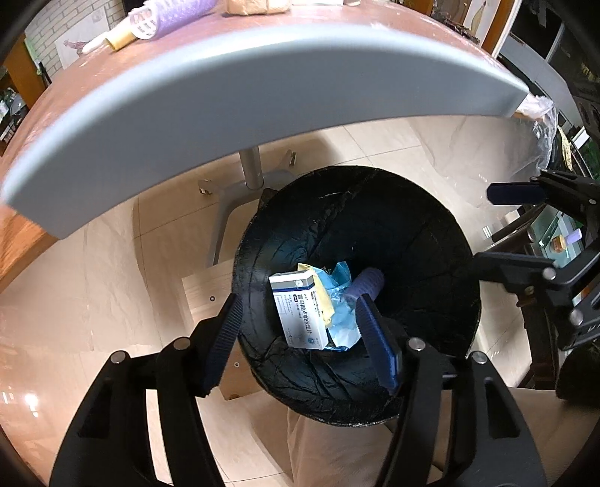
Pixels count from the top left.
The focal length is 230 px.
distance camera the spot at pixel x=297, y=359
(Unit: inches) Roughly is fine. Looks like 9 in.
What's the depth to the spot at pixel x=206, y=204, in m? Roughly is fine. Close to 0.91 m.
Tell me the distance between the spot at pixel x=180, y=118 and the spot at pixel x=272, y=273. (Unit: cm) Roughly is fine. Just about 19 cm.
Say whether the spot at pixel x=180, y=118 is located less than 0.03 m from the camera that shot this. No.
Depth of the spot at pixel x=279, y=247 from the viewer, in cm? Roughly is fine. I'd say 22 cm.
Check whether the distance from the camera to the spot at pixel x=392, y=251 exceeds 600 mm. No.
